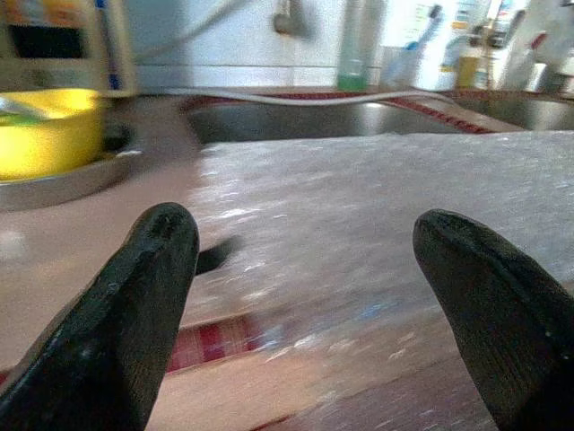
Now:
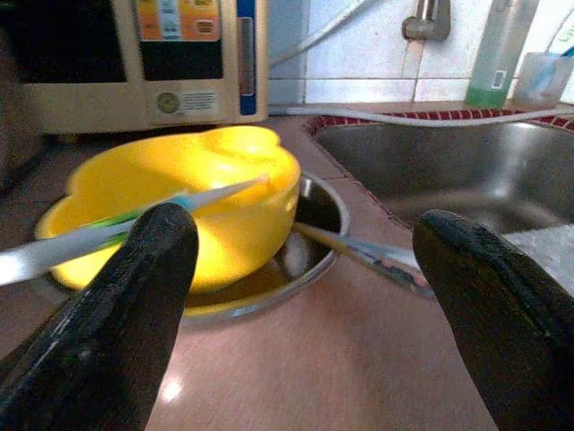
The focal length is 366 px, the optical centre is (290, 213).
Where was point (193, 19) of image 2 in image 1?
[55, 8]
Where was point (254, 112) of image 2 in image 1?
[120, 88]
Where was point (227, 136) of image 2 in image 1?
[64, 96]
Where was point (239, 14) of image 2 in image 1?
[98, 6]
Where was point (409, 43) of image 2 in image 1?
[281, 36]
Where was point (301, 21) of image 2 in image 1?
[179, 15]
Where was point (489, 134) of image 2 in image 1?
[349, 112]
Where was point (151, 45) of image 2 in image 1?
[17, 28]
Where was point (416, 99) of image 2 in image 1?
[293, 84]
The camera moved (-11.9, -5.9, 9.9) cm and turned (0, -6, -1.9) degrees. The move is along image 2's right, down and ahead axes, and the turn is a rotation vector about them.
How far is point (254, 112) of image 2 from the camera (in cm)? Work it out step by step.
In image 1: (120, 88)
Lens distortion: small
Without the rotation = (120, 88) rotated by (0, 6, 1.9) degrees = (169, 88)
Parallax in x = 169 - 254 = -85 px
Pixels from centre = 169 - 290 = -121 px
Depth = (focal length * move right - pixels from centre * move ahead) / parallax = (366 * (-11.9) - (-121) * 9.9) / (-85) = (-4355.4 - (-1197.9)) / (-85) = -3157.5 / (-85) = 37.1 cm
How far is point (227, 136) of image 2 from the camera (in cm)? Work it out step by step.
In image 1: (64, 96)
Lens distortion: small
Without the rotation = (64, 96) rotated by (0, 6, 1.9) degrees = (118, 96)
Parallax in x = 118 - 227 = -109 px
Pixels from centre = 118 - 290 = -172 px
Depth = (focal length * move right - pixels from centre * move ahead) / parallax = (366 * (-11.9) - (-172) * 9.9) / (-109) = (-4355.4 - (-1702.8)) / (-109) = -2652.6 / (-109) = 24.3 cm
